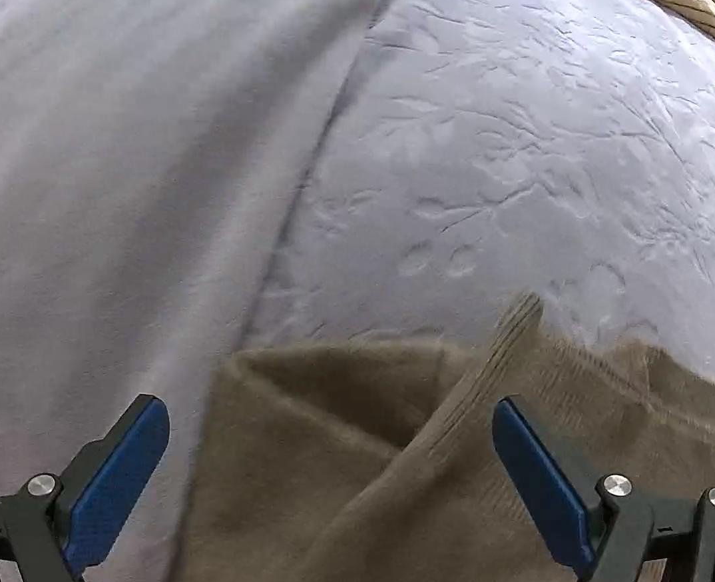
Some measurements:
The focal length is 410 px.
How far is the knit sweater at (327,493) from where the picture was taken?
(1) 12.6 centimeters (2) 5.4 centimeters (3) 8.2 centimeters
1
How far away does the smooth pale blue blanket at (126,127) sit from the point where this was shot?
(1) 7.5 centimeters (2) 35.0 centimeters (3) 16.2 centimeters
3
Note to self: check how much farther point (147,50) is from the camera than point (315,287).
(1) 1.7 centimeters (2) 2.9 centimeters
2
Measure the straight-line distance from the smooth pale blue blanket at (126,127) to the lavender bedspread at (559,127).
(1) 32.3 centimeters (2) 23.1 centimeters
2
